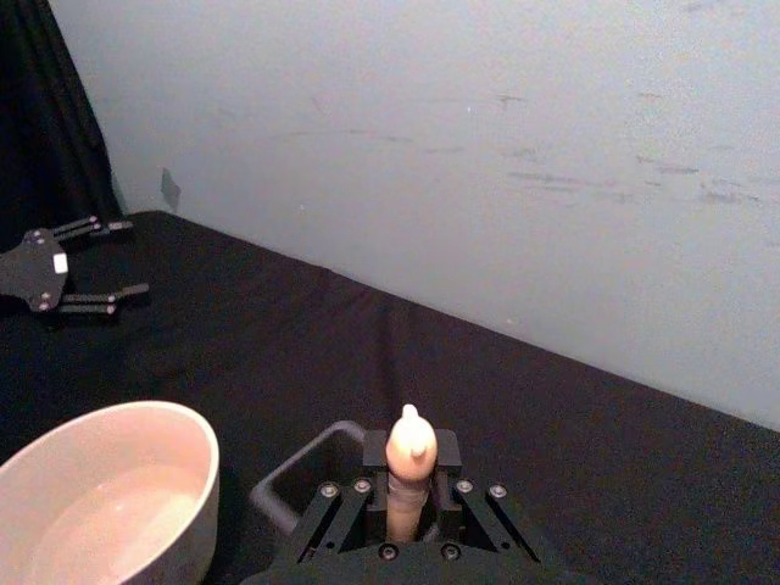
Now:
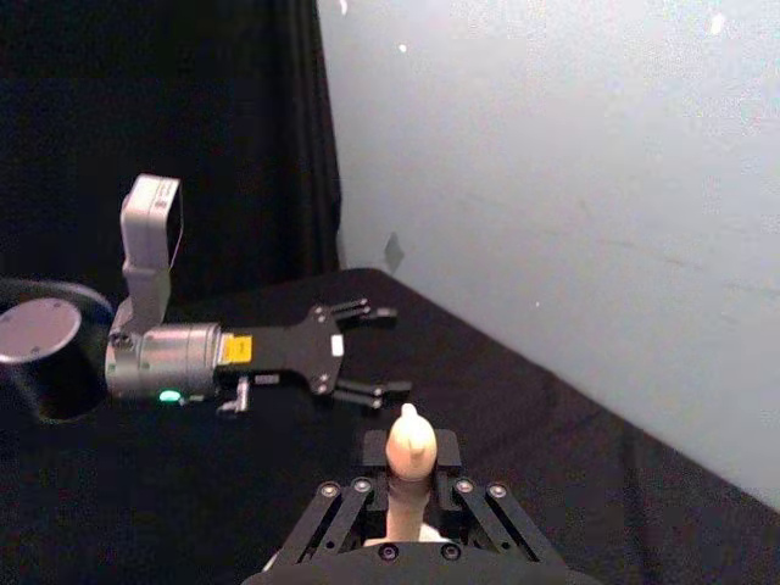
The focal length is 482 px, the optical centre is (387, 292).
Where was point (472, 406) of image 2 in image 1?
[250, 311]
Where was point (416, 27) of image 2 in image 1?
out of view
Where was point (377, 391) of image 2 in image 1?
[110, 298]
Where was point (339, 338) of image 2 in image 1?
[62, 256]
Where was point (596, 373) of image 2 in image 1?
[359, 258]
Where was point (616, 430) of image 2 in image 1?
[377, 302]
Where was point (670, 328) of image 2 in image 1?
[400, 200]
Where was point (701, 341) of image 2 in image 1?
[422, 206]
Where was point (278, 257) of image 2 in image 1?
[41, 216]
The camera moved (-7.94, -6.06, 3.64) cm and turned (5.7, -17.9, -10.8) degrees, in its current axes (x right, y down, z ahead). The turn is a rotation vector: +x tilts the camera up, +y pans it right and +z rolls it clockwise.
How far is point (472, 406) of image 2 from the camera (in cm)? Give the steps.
Same point in image 1: (250, 311)
Lens distortion: small
With the camera's turn undone = (250, 311) rotated by (-5.7, 17.9, 10.8) degrees = (397, 346)
Parallax in x = 397 - 472 = -75 px
Pixels from centre = 397 - 387 = 10 px
Depth = (focal length · move right - pixels from centre · move ahead) / parallax = (482 · (-7.94) - 10 · 3.64) / (-75) = (-3827.08 - 36.4) / (-75) = -3863.48 / (-75) = 51.5 cm
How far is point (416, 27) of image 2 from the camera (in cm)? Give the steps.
Same point in image 1: out of view, so can't triangulate
Estimated depth ≈ 64.7 cm
